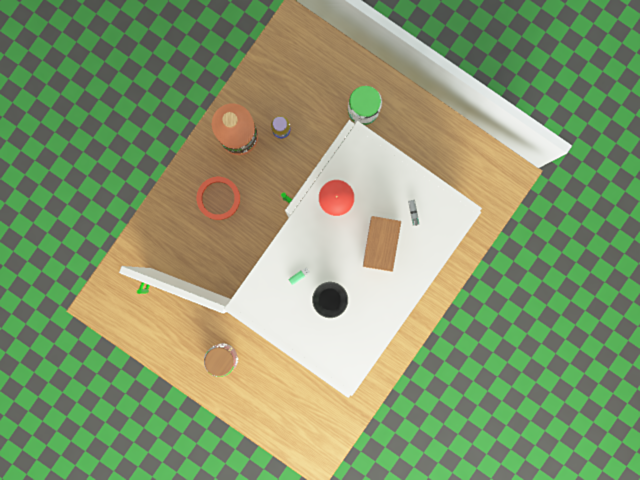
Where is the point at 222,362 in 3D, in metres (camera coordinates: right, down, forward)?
(-0.215, 0.270, 2.832)

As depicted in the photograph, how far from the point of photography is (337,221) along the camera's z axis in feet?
8.253

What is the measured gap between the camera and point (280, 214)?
295.7 centimetres

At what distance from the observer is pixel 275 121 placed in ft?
9.328

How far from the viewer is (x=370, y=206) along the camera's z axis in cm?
251.7

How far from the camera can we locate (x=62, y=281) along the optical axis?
3.866 meters

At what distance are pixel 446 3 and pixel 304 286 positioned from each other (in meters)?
1.654

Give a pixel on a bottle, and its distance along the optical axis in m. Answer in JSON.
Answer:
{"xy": [280, 127], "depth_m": 2.843}

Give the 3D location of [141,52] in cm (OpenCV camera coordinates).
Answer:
(-54.1, -56.8, 388.8)

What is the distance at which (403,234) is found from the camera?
2.515 metres

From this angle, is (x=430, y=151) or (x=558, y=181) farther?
(x=558, y=181)

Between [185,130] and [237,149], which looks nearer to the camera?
[237,149]

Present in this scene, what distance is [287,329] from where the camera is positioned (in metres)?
2.509

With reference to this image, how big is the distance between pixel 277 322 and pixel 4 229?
1626mm

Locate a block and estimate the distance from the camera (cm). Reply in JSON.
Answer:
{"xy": [382, 244], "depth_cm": 245.2}

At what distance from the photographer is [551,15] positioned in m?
3.893

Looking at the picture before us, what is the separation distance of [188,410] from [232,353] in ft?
3.459

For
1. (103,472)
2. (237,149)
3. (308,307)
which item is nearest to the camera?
(308,307)

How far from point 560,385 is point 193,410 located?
3.627 feet
